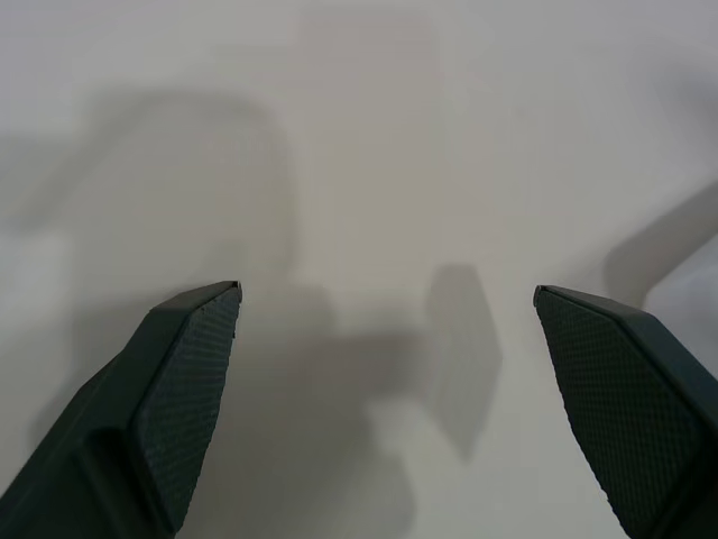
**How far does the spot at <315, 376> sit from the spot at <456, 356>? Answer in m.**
0.039 m

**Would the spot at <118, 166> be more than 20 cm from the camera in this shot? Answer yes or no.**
no

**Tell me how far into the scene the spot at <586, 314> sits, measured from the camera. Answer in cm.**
8.2 cm

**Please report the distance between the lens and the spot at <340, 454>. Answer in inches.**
4.1 in

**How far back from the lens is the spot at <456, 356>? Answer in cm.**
12.1 cm

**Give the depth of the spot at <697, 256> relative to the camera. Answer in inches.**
5.9 in

